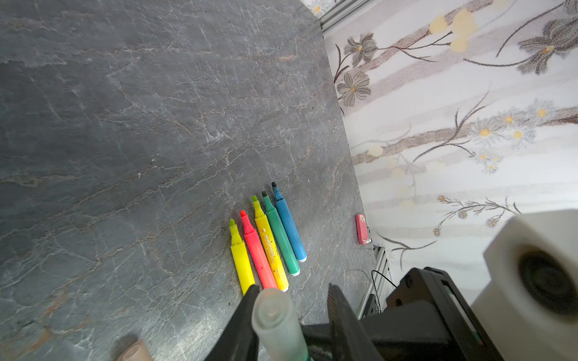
Which of pixel <533, 156> and pixel <225, 169> is at the greater distance from the camera?
Pixel <533, 156>.
What's the depth to pixel <149, 69>? Roughly is fine.
184 mm.
At what distance from the camera does pixel <134, 22> appear? Roughly is fine.
181 mm.
Determine the distance from pixel <469, 333> to pixel <368, 190>. Roughly is fine.
617 mm.
Tell me the depth offset from pixel <469, 333> to pixel <368, 190>. Roughly is fine.
594 mm.
How far does pixel <152, 78> lie from the point of view of this shot? Roughly is fine.
185 mm.
